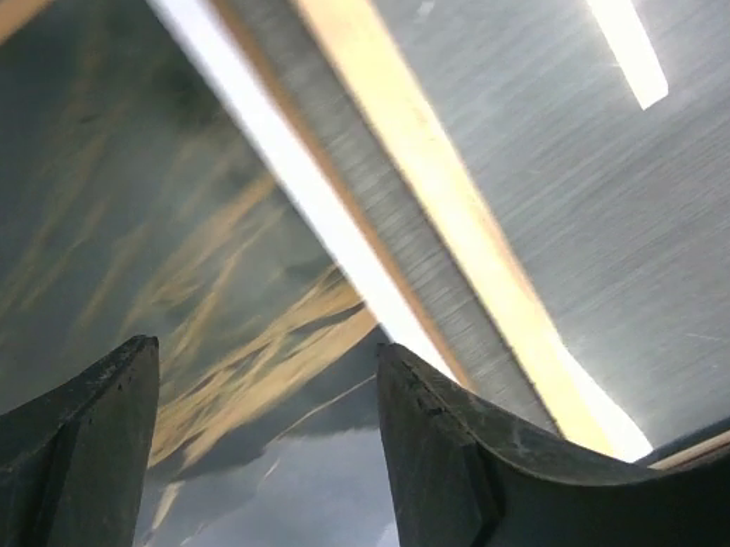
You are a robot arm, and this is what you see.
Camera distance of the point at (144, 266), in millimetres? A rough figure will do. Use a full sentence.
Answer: The point at (144, 266) has a depth from the camera of 230mm.
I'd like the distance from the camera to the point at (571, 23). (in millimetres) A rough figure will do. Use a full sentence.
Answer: Judging by eye, the point at (571, 23) is 214mm from the camera.
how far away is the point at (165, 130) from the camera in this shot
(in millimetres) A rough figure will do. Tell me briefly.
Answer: The point at (165, 130) lies at roughly 206mm from the camera.
